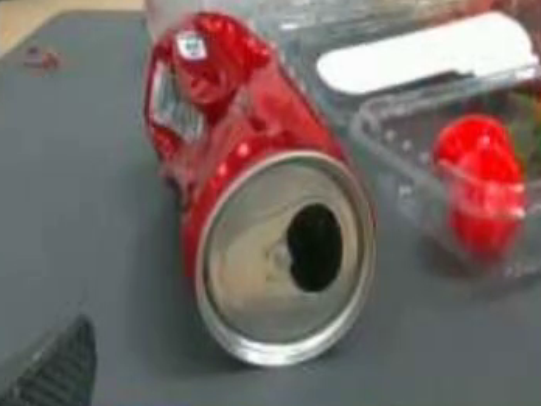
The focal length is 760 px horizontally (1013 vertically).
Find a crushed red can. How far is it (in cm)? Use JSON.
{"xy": [275, 210], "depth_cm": 21.3}
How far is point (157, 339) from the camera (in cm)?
23.9
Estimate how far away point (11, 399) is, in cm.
9.3
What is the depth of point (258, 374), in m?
0.227
